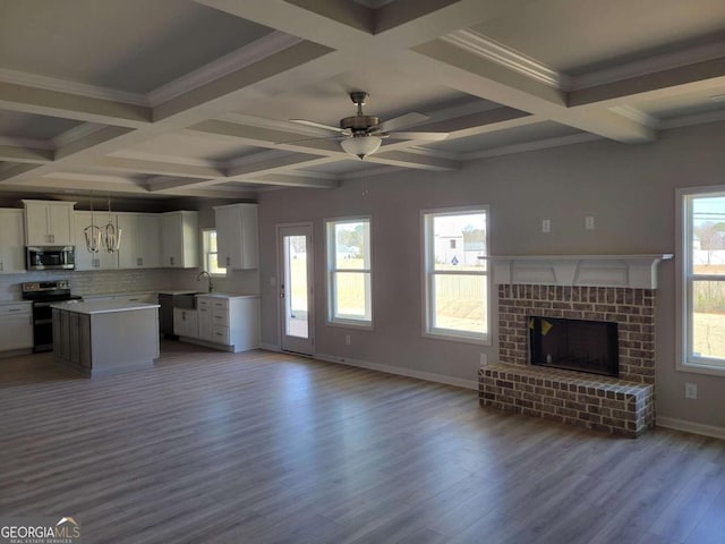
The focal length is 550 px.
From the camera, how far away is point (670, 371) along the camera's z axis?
4.67m

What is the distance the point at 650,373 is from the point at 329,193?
4.54 meters

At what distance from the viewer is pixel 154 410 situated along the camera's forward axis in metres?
5.44

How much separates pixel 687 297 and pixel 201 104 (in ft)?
13.4

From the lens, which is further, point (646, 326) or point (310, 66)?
point (646, 326)

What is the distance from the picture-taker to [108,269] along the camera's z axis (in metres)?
9.70

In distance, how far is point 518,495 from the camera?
3.46m

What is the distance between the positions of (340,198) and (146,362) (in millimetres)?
3422

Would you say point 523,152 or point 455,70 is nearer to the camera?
point 455,70

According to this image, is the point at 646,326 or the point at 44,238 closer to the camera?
the point at 646,326

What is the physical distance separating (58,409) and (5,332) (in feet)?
11.8

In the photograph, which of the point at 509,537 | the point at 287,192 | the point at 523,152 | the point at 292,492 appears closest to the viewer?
the point at 509,537

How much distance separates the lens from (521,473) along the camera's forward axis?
3793 millimetres

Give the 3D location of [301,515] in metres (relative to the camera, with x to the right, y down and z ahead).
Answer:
(-0.36, 1.45, 3.28)

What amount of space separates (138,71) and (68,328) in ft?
17.6

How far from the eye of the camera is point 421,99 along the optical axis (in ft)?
12.6

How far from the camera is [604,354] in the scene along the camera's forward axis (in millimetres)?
5121

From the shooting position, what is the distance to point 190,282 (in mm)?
10141

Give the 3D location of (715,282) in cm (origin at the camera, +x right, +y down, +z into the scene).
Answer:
(288, 9, 448)

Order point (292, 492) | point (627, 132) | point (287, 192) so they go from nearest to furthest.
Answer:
1. point (292, 492)
2. point (627, 132)
3. point (287, 192)

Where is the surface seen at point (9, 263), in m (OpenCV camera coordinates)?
(-5.39, -0.13, 8.38)

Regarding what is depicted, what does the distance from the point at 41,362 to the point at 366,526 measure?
21.9 ft

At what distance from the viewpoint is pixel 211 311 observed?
8766 mm
